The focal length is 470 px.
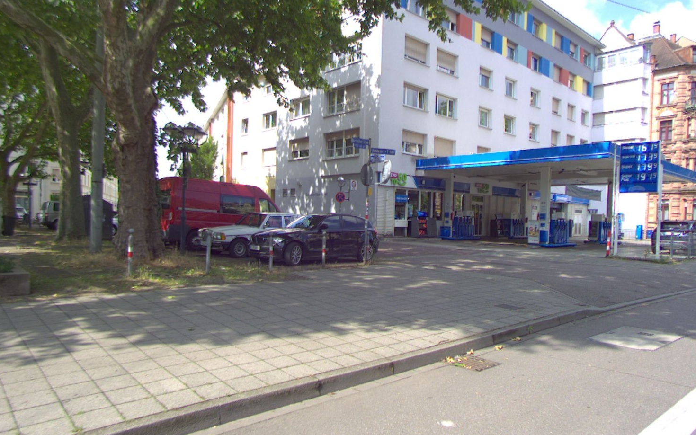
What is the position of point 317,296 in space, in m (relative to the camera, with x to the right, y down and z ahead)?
(-0.53, 1.31, 8.06)

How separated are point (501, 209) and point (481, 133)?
20.6 feet

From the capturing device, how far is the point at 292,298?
7690mm

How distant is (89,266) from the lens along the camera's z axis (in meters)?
10.0

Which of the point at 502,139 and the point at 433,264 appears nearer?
the point at 433,264

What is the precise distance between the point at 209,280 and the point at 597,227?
29.2 m

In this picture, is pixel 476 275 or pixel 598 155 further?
pixel 598 155

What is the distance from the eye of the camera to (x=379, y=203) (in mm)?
27638

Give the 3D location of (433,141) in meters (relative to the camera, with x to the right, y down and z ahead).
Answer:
(5.53, -4.72, 30.80)

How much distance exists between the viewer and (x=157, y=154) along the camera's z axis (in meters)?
11.1

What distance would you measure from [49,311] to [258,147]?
33.8 m

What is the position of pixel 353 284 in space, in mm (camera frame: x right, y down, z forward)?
(111, 1324, 9636)

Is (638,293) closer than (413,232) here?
Yes

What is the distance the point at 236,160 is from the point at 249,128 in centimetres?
321

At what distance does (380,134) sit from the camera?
89.8ft

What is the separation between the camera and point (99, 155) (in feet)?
45.4

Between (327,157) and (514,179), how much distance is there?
14867 mm

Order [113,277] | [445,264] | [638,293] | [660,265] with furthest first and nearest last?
[660,265], [445,264], [638,293], [113,277]

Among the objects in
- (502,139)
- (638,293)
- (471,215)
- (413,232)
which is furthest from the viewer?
(502,139)

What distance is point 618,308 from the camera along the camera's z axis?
9.15 metres

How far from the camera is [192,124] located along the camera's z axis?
13394 millimetres

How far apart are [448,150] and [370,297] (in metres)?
25.5

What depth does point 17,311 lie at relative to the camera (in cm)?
591
